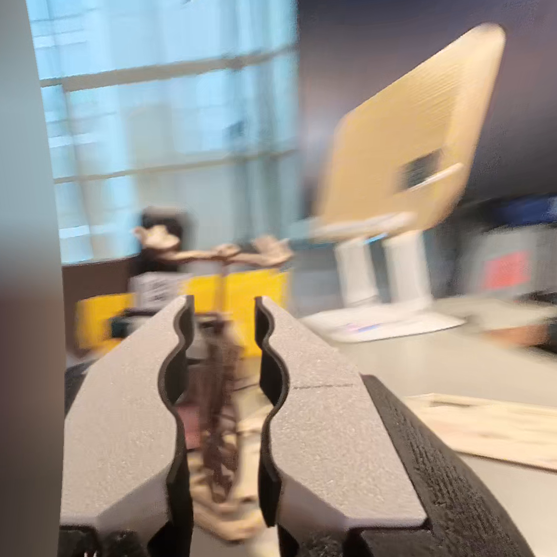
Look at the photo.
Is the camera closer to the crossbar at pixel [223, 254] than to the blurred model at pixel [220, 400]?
No.
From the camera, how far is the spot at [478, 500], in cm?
Roughly 6.7 cm.
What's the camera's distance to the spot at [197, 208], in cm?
Roughly 337.4 cm.
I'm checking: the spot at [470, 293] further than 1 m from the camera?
Yes.
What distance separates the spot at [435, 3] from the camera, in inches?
Roughly 63.9 in.
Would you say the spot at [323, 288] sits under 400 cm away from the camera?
Yes.
